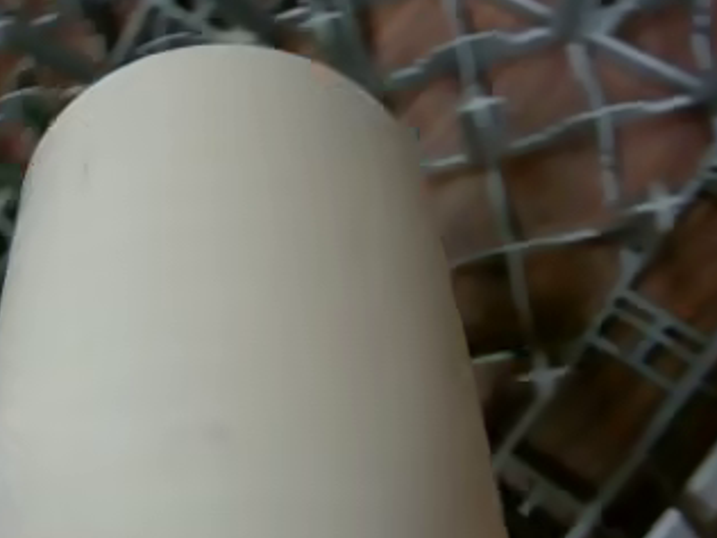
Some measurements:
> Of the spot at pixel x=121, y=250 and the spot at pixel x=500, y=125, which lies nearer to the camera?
The spot at pixel x=121, y=250.
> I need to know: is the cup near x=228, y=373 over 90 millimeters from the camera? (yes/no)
No.
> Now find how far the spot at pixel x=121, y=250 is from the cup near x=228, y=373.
19 millimeters.
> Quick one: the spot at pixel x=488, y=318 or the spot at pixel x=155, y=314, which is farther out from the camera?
The spot at pixel x=488, y=318.
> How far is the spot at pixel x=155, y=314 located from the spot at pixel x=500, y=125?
249 millimeters.
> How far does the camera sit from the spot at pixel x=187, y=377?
68 millimeters.
